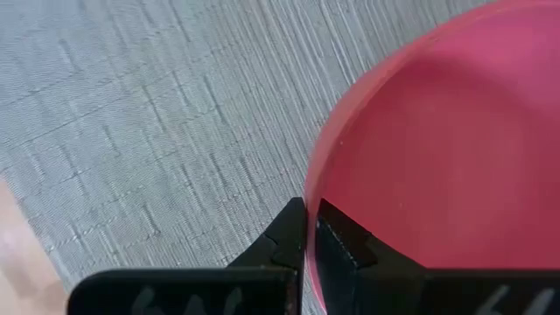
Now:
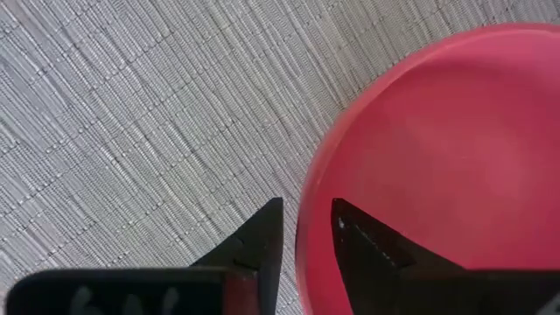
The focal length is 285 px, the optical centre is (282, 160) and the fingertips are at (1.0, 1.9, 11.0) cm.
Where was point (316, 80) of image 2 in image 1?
[335, 65]
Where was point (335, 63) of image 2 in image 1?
[354, 53]
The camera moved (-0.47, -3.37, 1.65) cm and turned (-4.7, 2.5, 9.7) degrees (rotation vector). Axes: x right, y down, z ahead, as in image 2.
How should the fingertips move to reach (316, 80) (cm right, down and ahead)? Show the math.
Match in image 1: (335, 65)
Lens distortion: small
With the camera's turn undone = (335, 65) rotated by (4.7, -2.5, -9.7) degrees = (305, 32)
Disparity in y = 32 − 80 = -48 px
Pixels from centre = 32 − 160 = -128 px
Depth = (focal length × move down − pixels from centre × move ahead) ÷ disparity = (285 × (-3.37) − (-128) × 1.65) ÷ (-48) = (-960.45 − (-211.2)) ÷ (-48) = -749.25 ÷ (-48) = 15.6 cm
Right of the camera = (x − centre x) × depth ÷ focal length = (316 − 282) × 15.6 ÷ 285 = 1.9 cm
Down from the camera = (y − centre y) × depth ÷ focal length = (80 − 160) × 15.6 ÷ 285 = -4.4 cm
Offset = (right, down, depth) − fingertips = (1.9, -4.4, 15.6) − (1.0, 1.9, 11.0) = (0.9, -6.3, 4.6) cm
Between the fingers? no
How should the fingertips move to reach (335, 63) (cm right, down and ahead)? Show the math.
Match in image 1: (354, 53)
Lens distortion: small
With the camera's turn undone = (354, 53) rotated by (4.7, -2.5, -9.7) degrees = (322, 17)
Disparity in y = 17 − 63 = -46 px
Pixels from centre = 17 − 160 = -143 px
Depth = (focal length × move down − pixels from centre × move ahead) ÷ disparity = (285 × (-3.37) − (-143) × 1.65) ÷ (-46) = (-960.45 − (-235.95)) ÷ (-46) = -724.5 ÷ (-46) = 15.8 cm
Right of the camera = (x − centre x) × depth ÷ focal length = (335 − 282) × 15.8 ÷ 285 = 2.9 cm
Down from the camera = (y − centre y) × depth ÷ focal length = (63 − 160) × 15.8 ÷ 285 = -5.4 cm
Offset = (right, down, depth) − fingertips = (2.9, -5.4, 15.8) − (1.0, 1.9, 11.0) = (1.9, -7.3, 4.8) cm
Between the fingers? no
